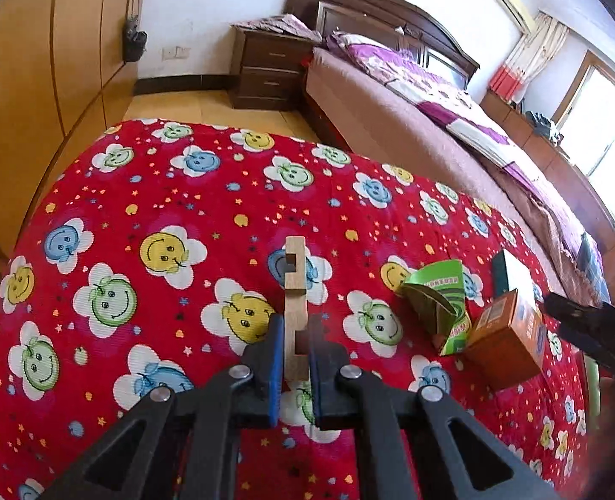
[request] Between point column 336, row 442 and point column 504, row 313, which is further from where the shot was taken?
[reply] point column 504, row 313
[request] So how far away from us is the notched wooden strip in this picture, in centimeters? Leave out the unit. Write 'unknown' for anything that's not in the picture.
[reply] 12
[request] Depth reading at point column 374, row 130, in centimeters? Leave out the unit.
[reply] 94
